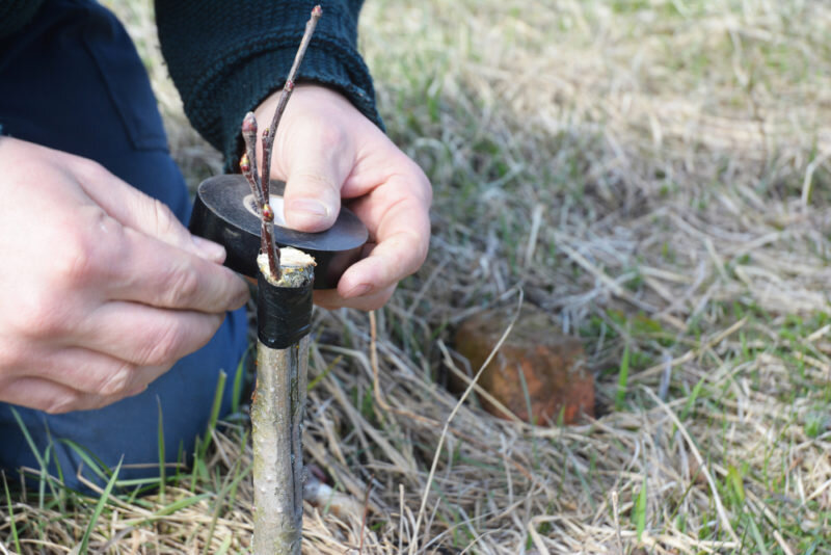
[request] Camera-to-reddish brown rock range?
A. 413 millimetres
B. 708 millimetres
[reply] B
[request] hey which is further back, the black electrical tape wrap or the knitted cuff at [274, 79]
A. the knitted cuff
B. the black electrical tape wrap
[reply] A
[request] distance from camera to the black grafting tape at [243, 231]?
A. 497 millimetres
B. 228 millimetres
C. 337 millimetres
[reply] A
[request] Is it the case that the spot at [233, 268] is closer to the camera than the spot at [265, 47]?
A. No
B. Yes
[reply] B
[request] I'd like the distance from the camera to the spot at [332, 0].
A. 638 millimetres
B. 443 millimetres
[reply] A
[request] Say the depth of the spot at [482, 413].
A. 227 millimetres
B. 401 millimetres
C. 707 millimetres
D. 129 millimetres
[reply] C
